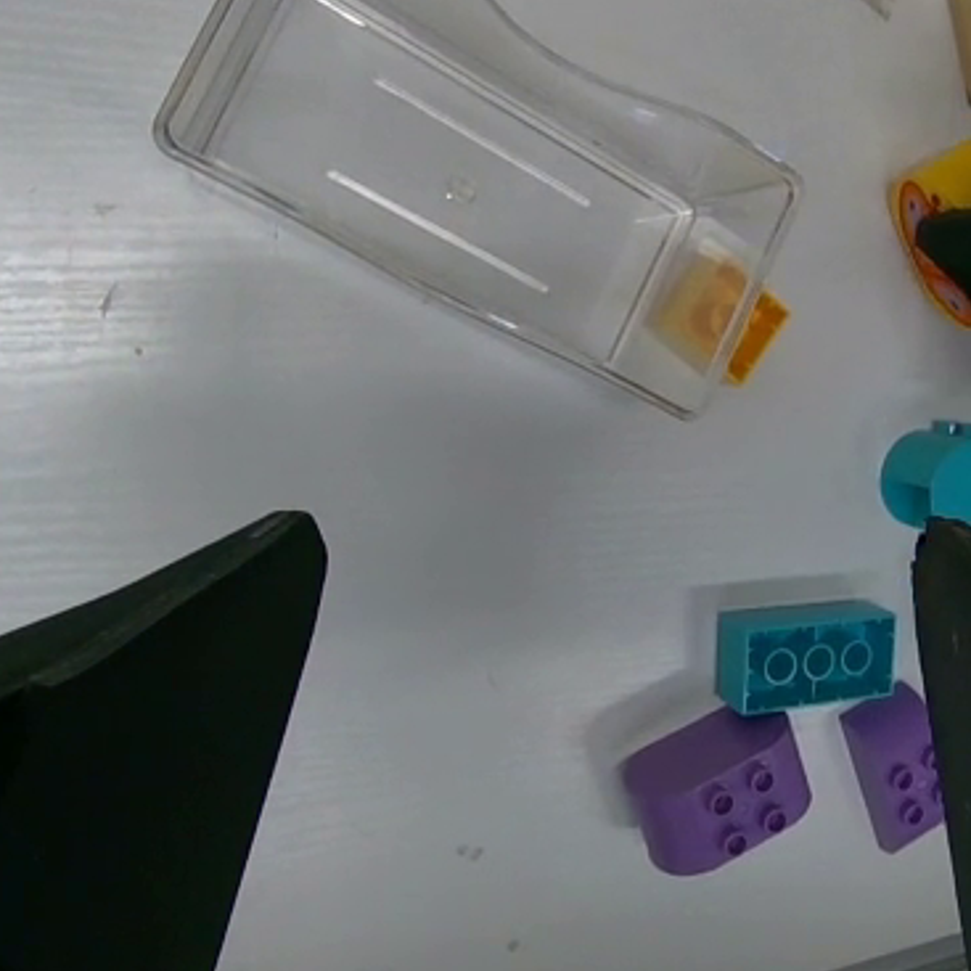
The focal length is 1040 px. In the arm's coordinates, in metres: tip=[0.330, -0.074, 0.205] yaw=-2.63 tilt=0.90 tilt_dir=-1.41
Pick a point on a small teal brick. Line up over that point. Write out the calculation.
Small teal brick: pixel (787, 654)
Spot straight below the gripper: (377, 445)
Gap right in the picture ~ 0.140 m
Gap up in the picture ~ -0.076 m
Picture right, in the arm's axes = (cos(yaw), sin(yaw)) = (cos(-2.63), sin(-2.63)) = (-0.872, -0.490)
Picture up, in the arm's axes = (-sin(yaw), cos(yaw)) = (0.490, -0.872)
Move = gap right * picture right + gap up * picture up = 0.140 * (-0.872, -0.490) + (-0.076) * (0.490, -0.872) = (-0.159, -0.002) m
Target = tip + move = (0.330, -0.074) + (-0.159, -0.002) = (0.171, -0.076) m
Distance to move = sqrt((-0.159)**2 + (-0.002)**2) = 0.159 m
Lined up already (within 0.02 m)? 0.159 >= 0.02, so no
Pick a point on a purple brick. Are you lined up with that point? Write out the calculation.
Purple brick: pixel (718, 787)
Spot straight below the gripper: (377, 445)
Gap right in the picture ~ 0.104 m
Gap up in the picture ~ -0.113 m
Picture right, in the arm's axes = (cos(yaw), sin(yaw)) = (cos(-2.63), sin(-2.63)) = (-0.872, -0.490)
Picture up, in the arm's axes = (-sin(yaw), cos(yaw)) = (0.490, -0.872)
Move = gap right * picture right + gap up * picture up = 0.104 * (-0.872, -0.490) + (-0.113) * (0.490, -0.872) = (-0.146, 0.048) m
Target = tip + move = (0.330, -0.074) + (-0.146, 0.048) = (0.184, -0.026) m
Distance to move = sqrt((-0.146)**2 + 0.048**2) = 0.154 m
Lined up (within 0.02 m)? 0.154 >= 0.02, so no
